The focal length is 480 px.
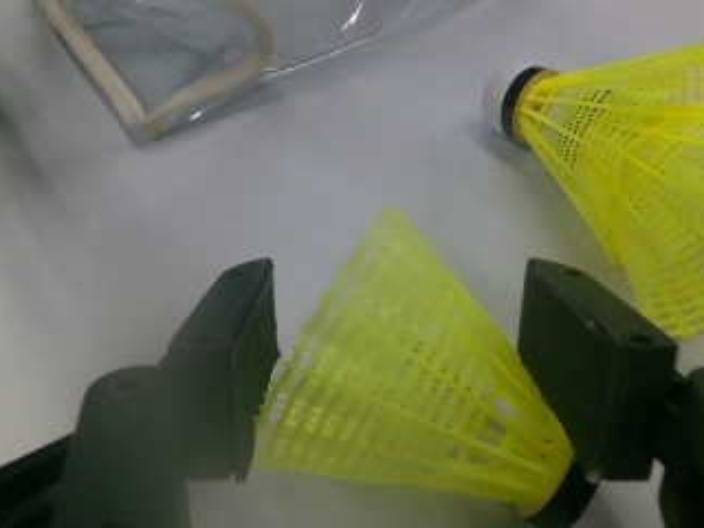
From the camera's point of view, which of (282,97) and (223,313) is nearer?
(223,313)

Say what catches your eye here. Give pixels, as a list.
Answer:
- clear plastic bag [166, 56]
- yellow mesh shuttlecock [408, 375]

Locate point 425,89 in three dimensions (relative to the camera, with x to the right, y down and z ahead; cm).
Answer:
(3.2, -7.6, 20.8)

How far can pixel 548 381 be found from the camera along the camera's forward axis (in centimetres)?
8.4

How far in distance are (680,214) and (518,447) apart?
0.063 metres

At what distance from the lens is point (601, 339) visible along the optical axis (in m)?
0.069

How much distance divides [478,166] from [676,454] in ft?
0.424

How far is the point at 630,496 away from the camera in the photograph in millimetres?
109

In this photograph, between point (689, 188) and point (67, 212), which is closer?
point (689, 188)

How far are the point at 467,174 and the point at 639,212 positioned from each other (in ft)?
0.230

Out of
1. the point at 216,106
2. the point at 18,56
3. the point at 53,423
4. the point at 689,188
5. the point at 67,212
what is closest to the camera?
the point at 689,188

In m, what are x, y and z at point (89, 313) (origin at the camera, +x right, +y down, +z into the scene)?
(-0.086, 0.016, 0.156)

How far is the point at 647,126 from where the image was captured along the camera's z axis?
0.118 metres

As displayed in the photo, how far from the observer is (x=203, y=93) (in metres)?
0.204

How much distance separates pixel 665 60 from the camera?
124 millimetres

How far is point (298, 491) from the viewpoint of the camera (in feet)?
0.387

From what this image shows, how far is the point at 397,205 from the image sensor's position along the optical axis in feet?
0.557

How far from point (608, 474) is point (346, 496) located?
66 millimetres
